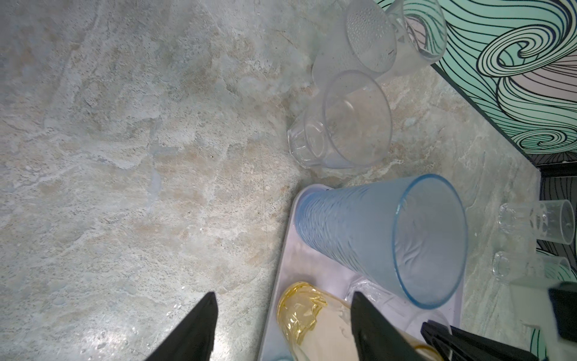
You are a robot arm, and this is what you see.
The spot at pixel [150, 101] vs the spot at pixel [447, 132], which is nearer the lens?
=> The spot at pixel [150, 101].
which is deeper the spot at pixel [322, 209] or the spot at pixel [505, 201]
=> The spot at pixel [505, 201].
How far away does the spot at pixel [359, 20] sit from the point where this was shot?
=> 20.7 centimetres.
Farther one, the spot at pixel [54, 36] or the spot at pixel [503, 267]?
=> The spot at pixel [503, 267].
